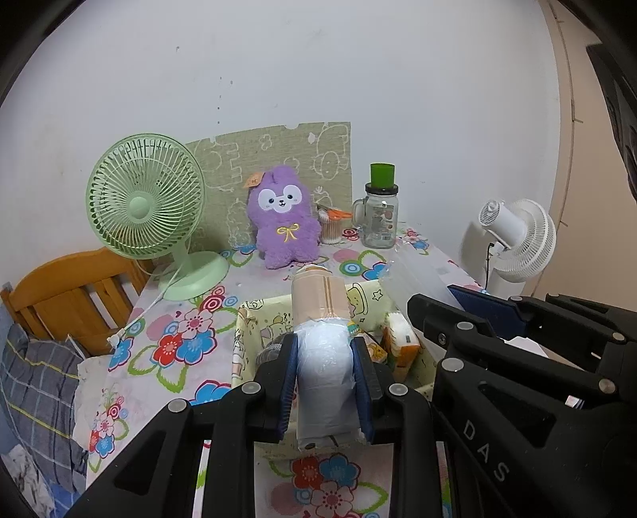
Operator: Please tell me the depth of the spot at pixel x=262, y=214 as seen from the camera.
Robot: Around 0.477m
Operator: the depth at the spot at pixel x=335, y=298?
Robot: Around 0.124m
Operator: The spot at pixel x=274, y=310 — depth?
Robot: Around 0.270m
Operator: ok so the spot at pixel x=508, y=348 and the spot at pixel x=494, y=328, which one is further away from the camera in this shot
Robot: The spot at pixel x=494, y=328
Operator: Camera distance of the spot at pixel x=150, y=299?
Robot: Around 0.436m
